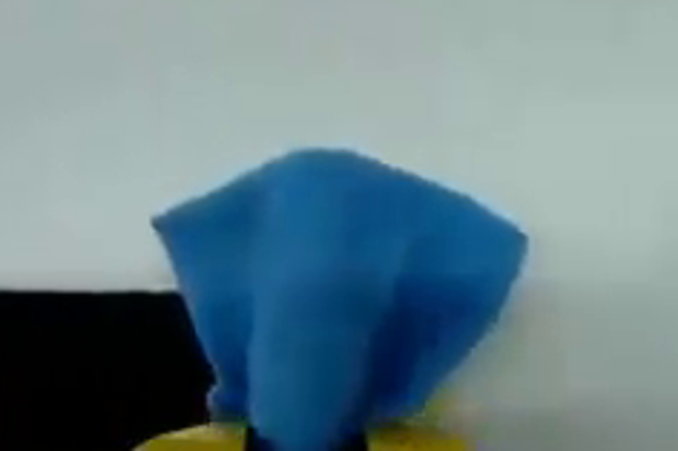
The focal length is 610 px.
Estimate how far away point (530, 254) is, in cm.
12.9
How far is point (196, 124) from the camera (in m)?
0.154
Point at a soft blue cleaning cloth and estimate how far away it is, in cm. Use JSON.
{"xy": [340, 277], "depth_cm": 10.1}
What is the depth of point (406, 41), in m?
0.145
